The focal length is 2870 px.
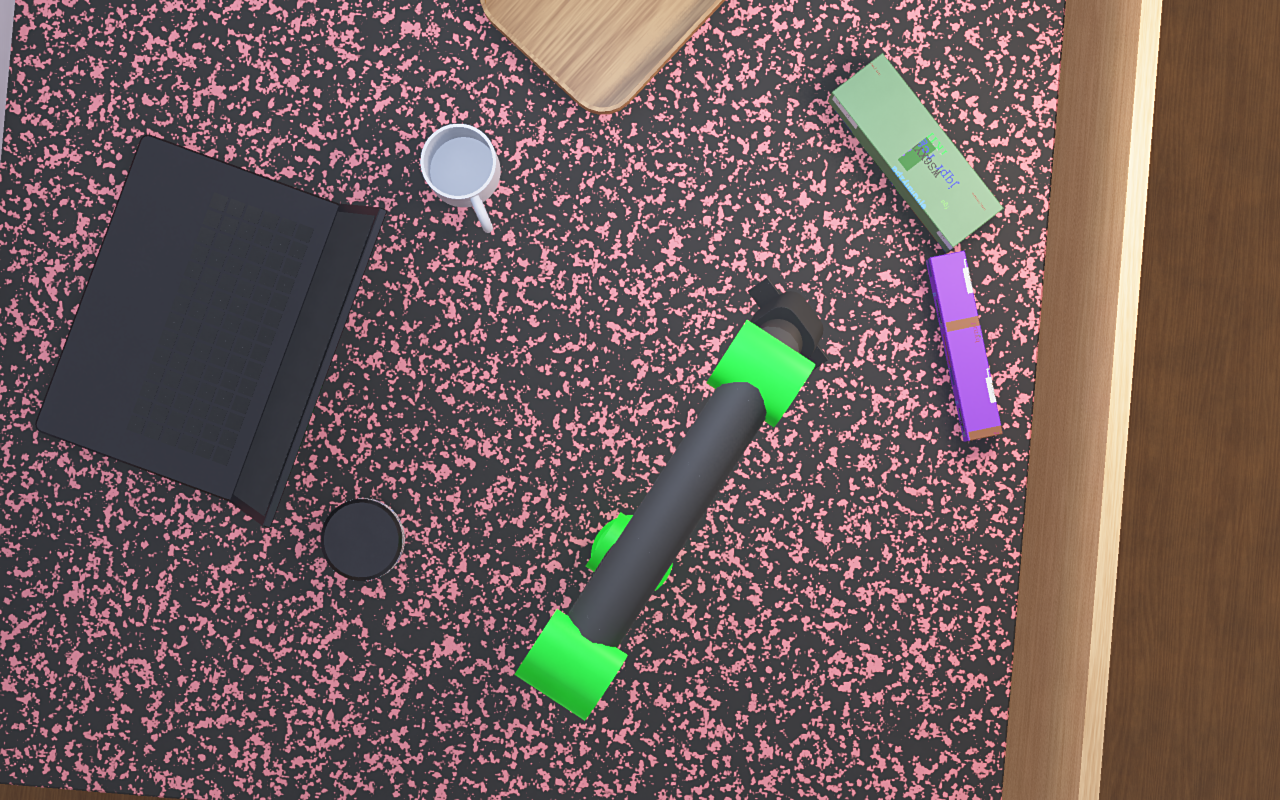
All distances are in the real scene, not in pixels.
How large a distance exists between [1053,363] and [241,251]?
932 millimetres

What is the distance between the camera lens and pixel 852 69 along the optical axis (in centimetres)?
300.3

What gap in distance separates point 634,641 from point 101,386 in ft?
2.017

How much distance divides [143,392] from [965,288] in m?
0.858

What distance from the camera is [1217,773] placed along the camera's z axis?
3.726 m

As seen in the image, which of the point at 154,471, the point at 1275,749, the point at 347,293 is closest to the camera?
the point at 347,293

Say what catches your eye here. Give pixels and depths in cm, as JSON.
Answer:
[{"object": "mug", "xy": [462, 168], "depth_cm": 299.7}, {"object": "can", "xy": [362, 539], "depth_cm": 295.6}]

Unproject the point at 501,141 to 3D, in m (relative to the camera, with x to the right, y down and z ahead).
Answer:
(-0.145, -0.271, 3.002)

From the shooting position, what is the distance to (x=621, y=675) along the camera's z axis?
2987 mm

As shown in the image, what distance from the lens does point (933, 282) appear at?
296.8cm

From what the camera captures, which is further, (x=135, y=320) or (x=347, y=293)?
(x=135, y=320)

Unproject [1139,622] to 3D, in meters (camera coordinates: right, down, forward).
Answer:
(0.650, 0.289, 3.731)

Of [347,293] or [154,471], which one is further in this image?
[154,471]

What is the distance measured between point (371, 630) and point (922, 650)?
1.884 feet

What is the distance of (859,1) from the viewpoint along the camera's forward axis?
3.005 meters

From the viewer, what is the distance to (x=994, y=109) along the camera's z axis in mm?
3002

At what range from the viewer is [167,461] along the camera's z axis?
9.781 ft

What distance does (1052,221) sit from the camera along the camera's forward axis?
3.367m
